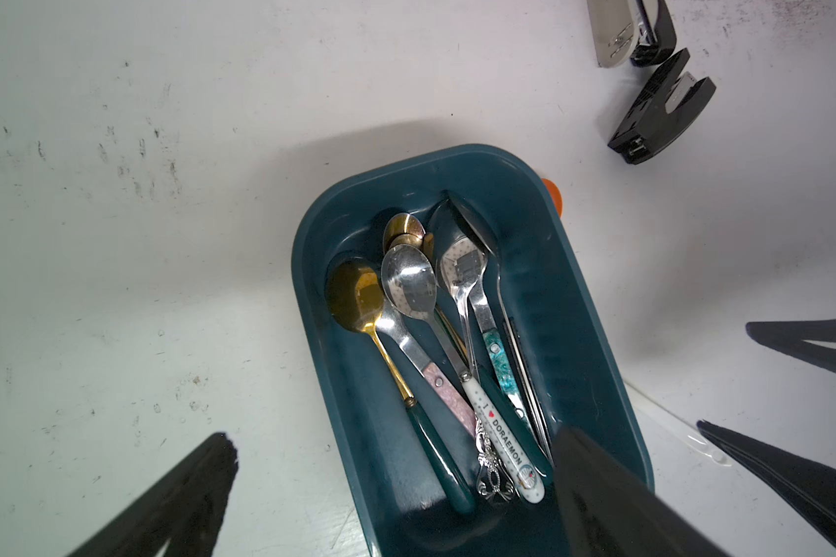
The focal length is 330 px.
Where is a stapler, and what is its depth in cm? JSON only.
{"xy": [670, 100], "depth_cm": 29.2}
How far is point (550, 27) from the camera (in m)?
0.316
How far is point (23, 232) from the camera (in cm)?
22.1
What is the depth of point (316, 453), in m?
0.229
